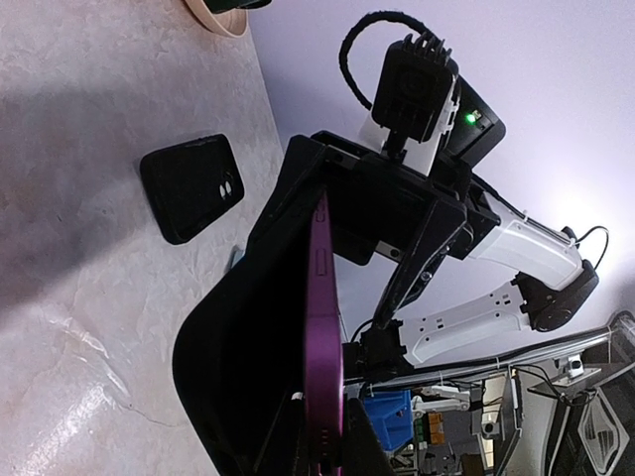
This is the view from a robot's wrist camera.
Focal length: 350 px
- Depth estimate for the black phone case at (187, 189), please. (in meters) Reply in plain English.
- In camera coordinates, the black phone case at (187, 189) has a depth of 0.285 meters.
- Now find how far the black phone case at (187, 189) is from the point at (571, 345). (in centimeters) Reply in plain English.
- The 3D distance between the point at (571, 345) and the black phone case at (187, 189) comes to 90.1 centimeters.
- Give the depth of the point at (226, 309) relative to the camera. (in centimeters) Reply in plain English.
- Relative to the camera, the point at (226, 309) sits at a depth of 8.1 centimeters.
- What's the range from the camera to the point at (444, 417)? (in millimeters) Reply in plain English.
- The depth of the point at (444, 417) is 3447 millimeters.
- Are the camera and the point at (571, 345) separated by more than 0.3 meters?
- yes
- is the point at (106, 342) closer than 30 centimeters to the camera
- yes
